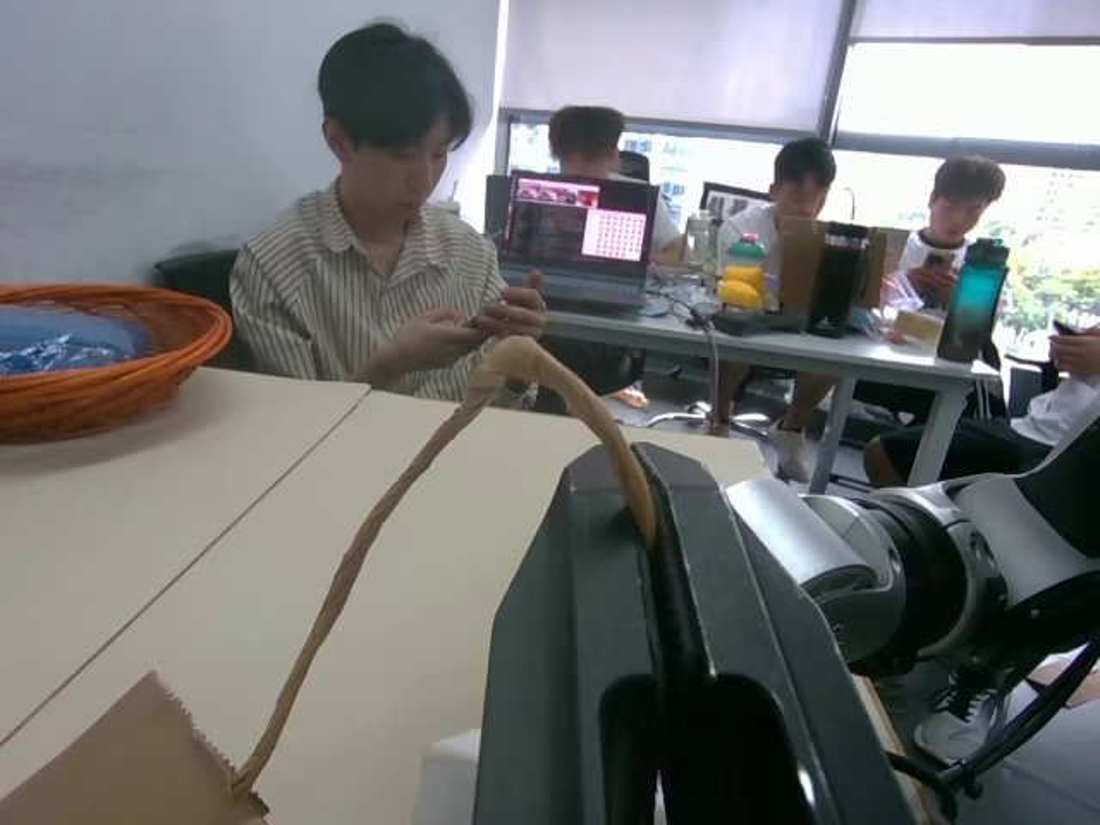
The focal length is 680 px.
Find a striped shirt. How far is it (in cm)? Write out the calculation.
Position in the image: (315, 305)
Opposite edges: (318, 191), (389, 338)
Size in pixels = √((389 - 318)² + (338 - 191)²) = 163 px
Real size ≈ 22.9 cm
Depth = focal length · real size / size in pixels = 680 · 22.9 / 163 = 95.5 cm
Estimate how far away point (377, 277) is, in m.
0.953
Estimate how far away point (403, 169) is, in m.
0.892
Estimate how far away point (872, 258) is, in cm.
130.5
